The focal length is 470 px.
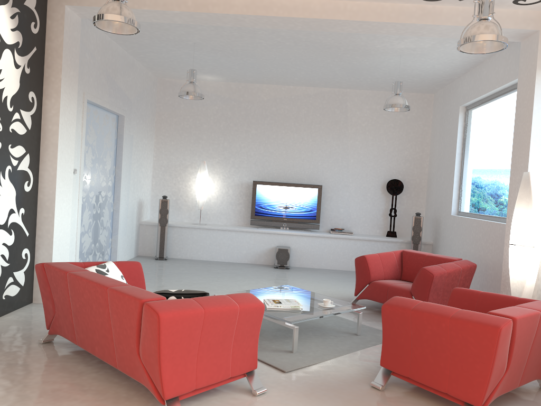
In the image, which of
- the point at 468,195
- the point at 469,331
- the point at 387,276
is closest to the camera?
the point at 469,331

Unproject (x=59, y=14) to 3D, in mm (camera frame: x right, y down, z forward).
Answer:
(-2312, -2069, 5131)

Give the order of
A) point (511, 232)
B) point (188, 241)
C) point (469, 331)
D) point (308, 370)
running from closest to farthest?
point (469, 331) < point (308, 370) < point (511, 232) < point (188, 241)

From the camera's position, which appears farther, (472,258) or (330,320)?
(472,258)

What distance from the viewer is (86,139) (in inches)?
258

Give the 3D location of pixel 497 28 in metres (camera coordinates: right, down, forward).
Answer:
(1.79, -1.37, 3.68)

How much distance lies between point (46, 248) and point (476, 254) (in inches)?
221

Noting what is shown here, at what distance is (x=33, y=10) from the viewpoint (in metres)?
4.86

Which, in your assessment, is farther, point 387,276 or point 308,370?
point 387,276

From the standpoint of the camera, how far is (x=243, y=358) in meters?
3.30

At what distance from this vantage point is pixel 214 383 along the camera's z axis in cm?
311

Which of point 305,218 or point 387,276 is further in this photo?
point 305,218

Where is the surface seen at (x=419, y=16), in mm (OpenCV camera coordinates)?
(1582, -1987, 4984)

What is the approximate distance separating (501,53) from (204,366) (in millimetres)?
5706

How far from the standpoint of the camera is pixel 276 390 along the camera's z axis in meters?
3.39

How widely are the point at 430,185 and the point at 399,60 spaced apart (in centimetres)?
292

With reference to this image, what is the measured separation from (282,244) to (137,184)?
2909 millimetres

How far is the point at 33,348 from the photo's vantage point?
12.7ft

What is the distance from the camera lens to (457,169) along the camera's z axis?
7775mm

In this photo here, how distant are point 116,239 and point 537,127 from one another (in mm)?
6207

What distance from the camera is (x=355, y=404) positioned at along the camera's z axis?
3.25 meters

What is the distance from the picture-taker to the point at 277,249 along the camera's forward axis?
8504 millimetres

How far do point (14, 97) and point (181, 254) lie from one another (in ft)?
15.7
